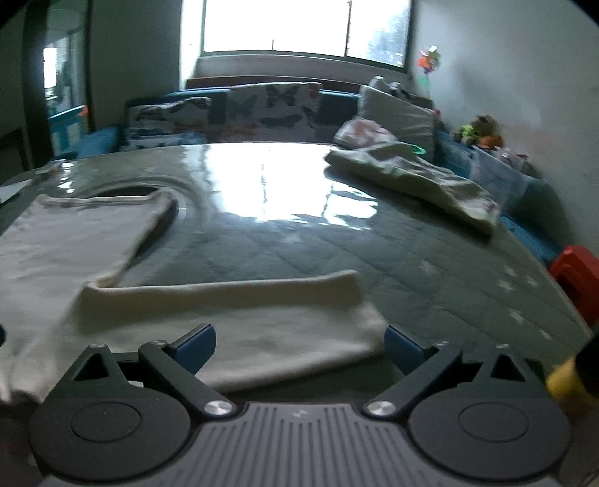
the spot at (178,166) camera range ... 16.8 inches
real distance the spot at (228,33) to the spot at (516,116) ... 95.5 inches
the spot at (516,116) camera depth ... 43.6 inches
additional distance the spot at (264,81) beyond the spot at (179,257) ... 64.5 inches
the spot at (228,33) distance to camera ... 74.1 inches
